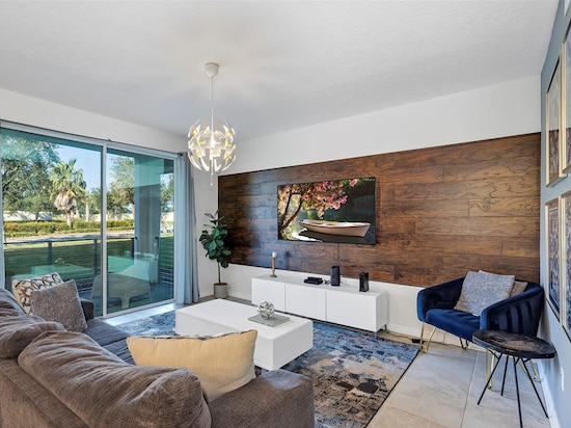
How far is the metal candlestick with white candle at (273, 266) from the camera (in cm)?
475.6
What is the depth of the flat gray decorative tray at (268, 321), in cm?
283.7
